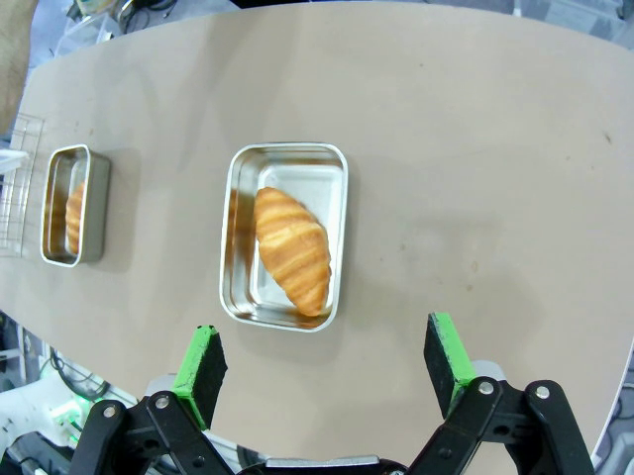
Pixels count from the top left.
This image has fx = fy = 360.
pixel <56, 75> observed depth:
0.557 m
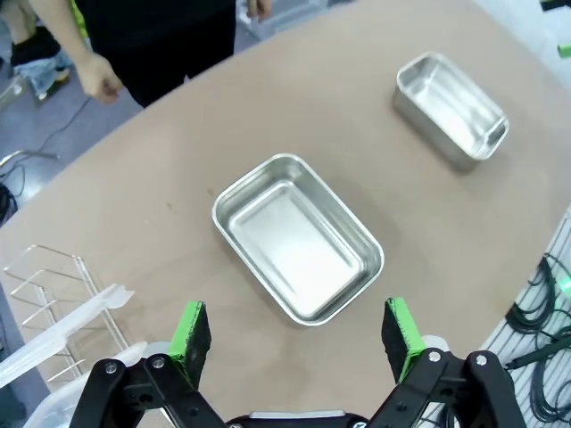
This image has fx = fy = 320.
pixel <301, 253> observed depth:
0.402 m
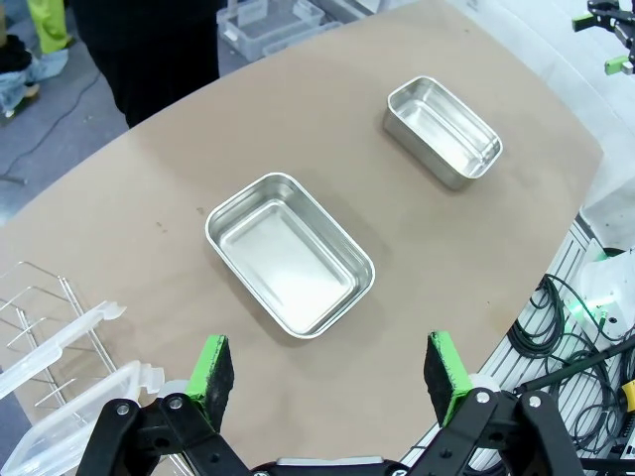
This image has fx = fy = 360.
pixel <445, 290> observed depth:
0.468 m
